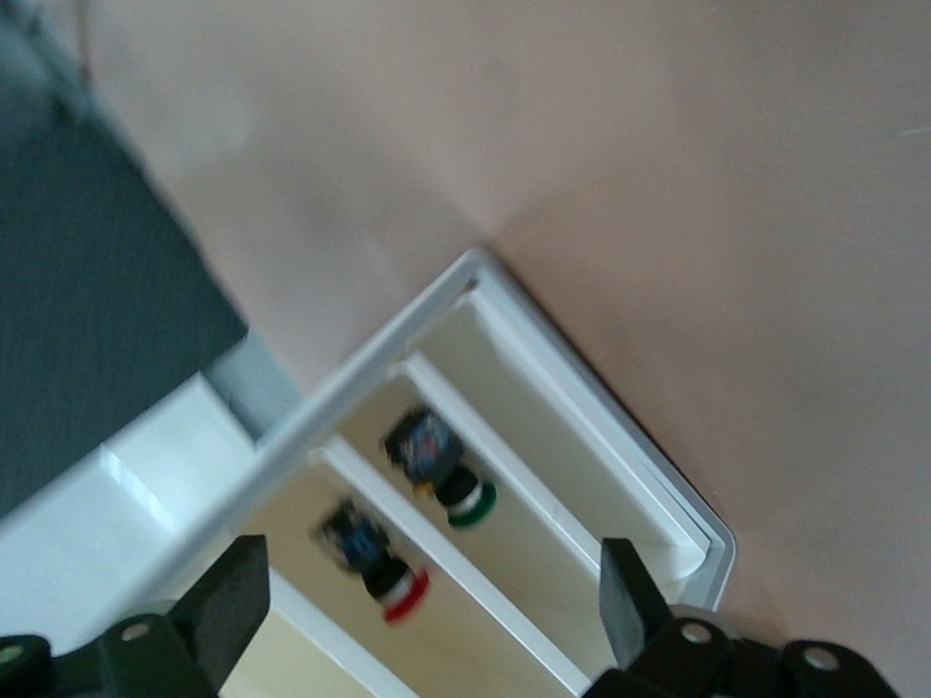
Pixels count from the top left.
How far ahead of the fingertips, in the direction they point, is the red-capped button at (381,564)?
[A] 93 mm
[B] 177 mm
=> B
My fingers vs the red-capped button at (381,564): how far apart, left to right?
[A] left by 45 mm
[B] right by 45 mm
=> A
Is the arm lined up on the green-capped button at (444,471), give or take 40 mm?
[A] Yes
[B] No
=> A
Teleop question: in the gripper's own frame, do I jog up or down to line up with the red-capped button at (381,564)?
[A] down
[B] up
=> A
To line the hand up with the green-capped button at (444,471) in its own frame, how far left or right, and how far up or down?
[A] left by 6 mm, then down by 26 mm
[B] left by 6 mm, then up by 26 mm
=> A
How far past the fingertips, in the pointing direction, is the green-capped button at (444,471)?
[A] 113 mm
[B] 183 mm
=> B
